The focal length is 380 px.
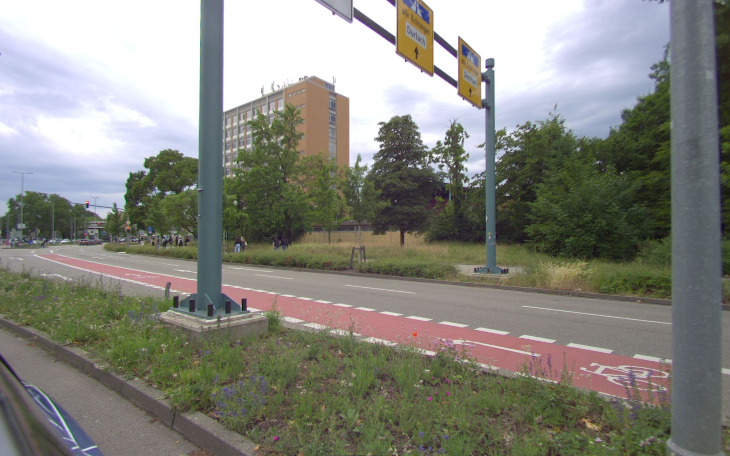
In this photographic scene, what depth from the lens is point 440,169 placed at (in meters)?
33.8

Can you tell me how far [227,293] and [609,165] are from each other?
27457 millimetres

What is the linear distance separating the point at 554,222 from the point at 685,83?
20434mm

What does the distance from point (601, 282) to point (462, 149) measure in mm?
24686

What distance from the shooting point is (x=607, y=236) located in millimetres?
18903

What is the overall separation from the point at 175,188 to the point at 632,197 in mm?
76247

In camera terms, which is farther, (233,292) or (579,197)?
(579,197)

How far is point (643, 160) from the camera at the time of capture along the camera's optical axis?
82.7 feet

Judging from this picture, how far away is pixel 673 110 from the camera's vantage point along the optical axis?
196cm

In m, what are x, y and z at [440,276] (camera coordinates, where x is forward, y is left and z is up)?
(14.23, -3.05, -1.82)

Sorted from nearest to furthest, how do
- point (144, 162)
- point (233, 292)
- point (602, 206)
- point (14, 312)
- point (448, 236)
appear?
point (14, 312) < point (233, 292) < point (602, 206) < point (448, 236) < point (144, 162)

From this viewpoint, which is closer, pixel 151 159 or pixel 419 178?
pixel 419 178

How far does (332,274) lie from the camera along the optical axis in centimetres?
1809

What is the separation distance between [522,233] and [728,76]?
88.7 feet

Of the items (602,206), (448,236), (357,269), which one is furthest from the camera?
(448,236)

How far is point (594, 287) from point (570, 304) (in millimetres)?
1992

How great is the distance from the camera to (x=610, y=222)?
1860 centimetres

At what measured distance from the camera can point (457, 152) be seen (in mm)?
33460

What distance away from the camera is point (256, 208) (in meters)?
45.1

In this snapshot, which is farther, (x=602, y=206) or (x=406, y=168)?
(x=406, y=168)

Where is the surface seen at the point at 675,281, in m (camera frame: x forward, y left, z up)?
(9.96, -8.29, -1.40)

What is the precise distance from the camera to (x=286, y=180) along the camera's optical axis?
4166cm

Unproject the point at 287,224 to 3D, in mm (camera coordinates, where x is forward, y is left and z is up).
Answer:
(40702, 7745, 216)
